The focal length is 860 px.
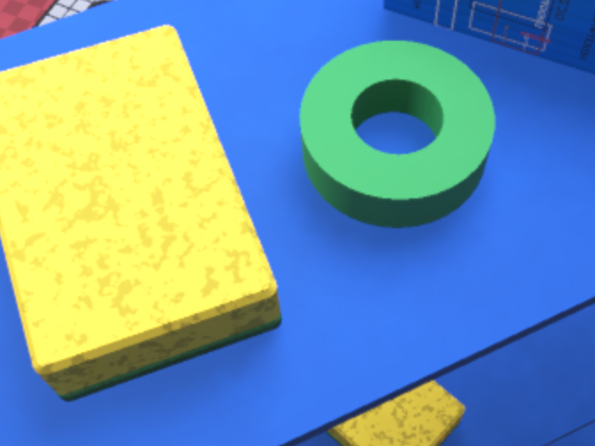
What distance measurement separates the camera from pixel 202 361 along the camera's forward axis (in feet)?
0.899

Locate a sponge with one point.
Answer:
[117,213]

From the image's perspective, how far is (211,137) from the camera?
28.4 centimetres

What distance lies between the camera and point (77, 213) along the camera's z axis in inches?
10.70

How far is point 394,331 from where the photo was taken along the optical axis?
0.276m
